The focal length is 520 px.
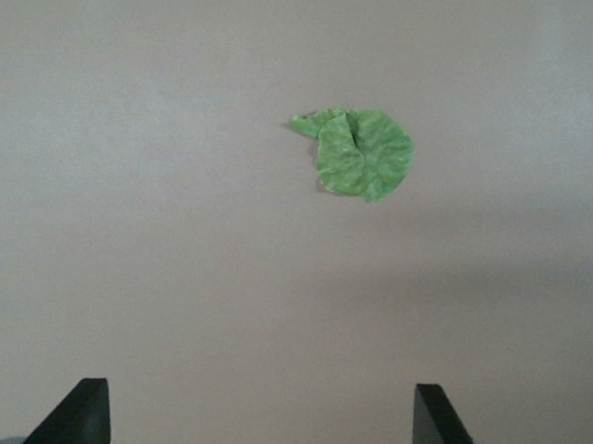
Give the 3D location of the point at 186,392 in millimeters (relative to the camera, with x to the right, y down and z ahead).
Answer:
(-135, 209, 635)

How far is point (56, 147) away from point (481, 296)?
1.756 ft

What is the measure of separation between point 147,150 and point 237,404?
327mm

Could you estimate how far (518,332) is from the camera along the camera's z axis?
0.63m

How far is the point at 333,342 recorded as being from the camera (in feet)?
2.06

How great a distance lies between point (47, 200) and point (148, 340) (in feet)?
0.68

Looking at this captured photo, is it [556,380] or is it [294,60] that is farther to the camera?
[556,380]

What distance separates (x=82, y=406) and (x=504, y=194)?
0.57m

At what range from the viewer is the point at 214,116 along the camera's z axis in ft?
1.97

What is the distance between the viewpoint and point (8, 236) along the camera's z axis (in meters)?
0.61

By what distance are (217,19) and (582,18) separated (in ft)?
1.38

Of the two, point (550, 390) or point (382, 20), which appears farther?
point (550, 390)

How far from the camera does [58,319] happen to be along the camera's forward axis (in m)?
0.63

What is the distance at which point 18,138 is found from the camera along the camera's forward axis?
1.977ft

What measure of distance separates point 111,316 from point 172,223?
0.14 m

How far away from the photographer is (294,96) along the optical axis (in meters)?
0.60

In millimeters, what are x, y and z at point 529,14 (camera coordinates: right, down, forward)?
(268, -240, 589)

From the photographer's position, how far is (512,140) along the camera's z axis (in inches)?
23.79

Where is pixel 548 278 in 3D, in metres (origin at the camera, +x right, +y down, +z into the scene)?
(0.303, 0.067, 0.621)

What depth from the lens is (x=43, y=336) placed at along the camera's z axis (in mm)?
628
